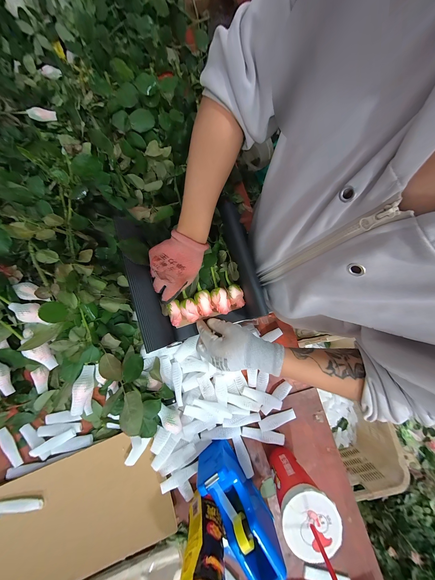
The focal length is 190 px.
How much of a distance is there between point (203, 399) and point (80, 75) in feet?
2.69

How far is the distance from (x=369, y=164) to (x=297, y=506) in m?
0.46

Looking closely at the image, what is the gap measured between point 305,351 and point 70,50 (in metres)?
1.09

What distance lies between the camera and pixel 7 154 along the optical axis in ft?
1.56

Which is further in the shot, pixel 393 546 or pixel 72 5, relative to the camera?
pixel 393 546

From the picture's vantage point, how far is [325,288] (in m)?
0.21

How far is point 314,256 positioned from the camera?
22.6cm

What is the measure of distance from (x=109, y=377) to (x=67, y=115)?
0.73 m

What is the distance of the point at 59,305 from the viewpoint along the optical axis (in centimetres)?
32.4

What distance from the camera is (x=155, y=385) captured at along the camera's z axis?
40.5 centimetres

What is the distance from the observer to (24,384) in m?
0.45

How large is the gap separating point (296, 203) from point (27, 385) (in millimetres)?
686

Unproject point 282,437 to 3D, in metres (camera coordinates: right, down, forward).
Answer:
(0.145, 0.328, 0.413)

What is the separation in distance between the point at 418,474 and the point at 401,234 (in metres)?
1.92

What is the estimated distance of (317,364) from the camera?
0.28 m

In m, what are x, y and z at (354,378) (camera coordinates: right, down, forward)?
(0.198, 0.128, 0.268)

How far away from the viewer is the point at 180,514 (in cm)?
41.3

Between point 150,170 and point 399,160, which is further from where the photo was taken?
point 150,170

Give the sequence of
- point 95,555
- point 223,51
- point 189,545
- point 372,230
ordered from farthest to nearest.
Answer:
point 95,555, point 189,545, point 223,51, point 372,230

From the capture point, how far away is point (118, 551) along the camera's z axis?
0.37m

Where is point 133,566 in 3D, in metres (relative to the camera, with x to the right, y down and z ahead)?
(-0.170, 0.559, 0.376)

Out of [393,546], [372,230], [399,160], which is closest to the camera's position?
[399,160]
